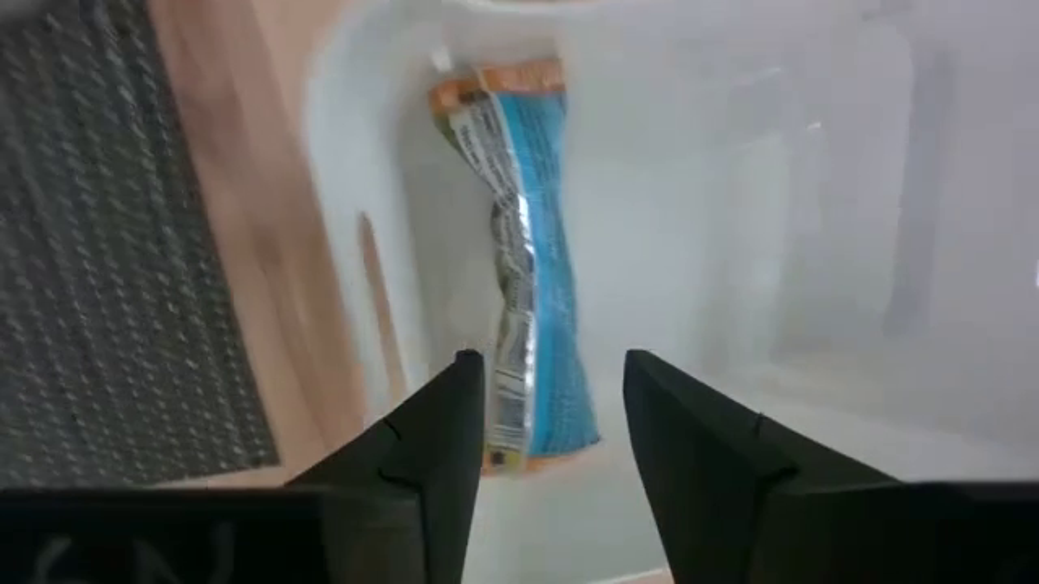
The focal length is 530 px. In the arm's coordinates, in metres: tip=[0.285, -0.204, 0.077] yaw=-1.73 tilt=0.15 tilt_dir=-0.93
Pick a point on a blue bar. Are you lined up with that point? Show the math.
Blue bar: pixel (528, 276)
Where the gripper would land: (536, 312)
Error right in the picture ~ -0.003 m
Error up in the picture ~ 0.010 m
Picture right, in the arm's axes = (cos(yaw), sin(yaw)) = (cos(-1.73), sin(-1.73)) = (-0.159, -0.987)
Picture up, in the arm's axes = (-sin(yaw), cos(yaw)) = (0.987, -0.159)
Move = error right * picture right + error up * picture up = -0.003 * (-0.159, -0.987) + 0.010 * (0.987, -0.159) = (0.010, 0.001) m
New position = tip + move = (0.285, -0.204) + (0.010, 0.001) = (0.295, -0.203) m
Length of the move = sqrt(0.010**2 + 0.001**2) = 0.010 m
Lined up (within 0.02 m)? 0.010 < 0.02, so yes
